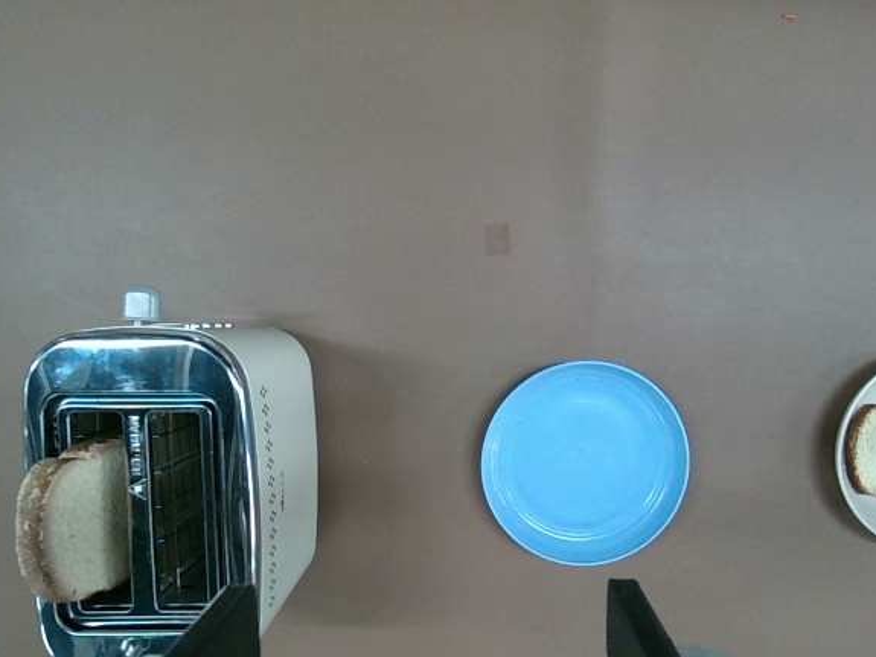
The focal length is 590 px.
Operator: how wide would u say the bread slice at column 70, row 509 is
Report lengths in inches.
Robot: Close to 2.6 inches.
